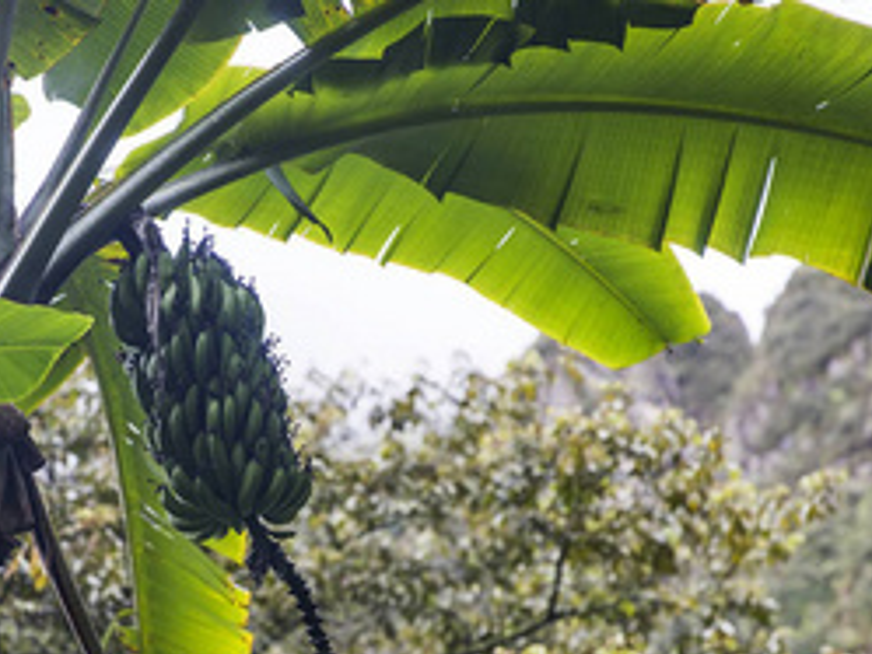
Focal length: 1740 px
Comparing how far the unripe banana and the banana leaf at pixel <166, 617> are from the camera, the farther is the banana leaf.
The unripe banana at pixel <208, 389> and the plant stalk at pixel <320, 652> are 2 feet apart.
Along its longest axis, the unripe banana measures 2 feet.
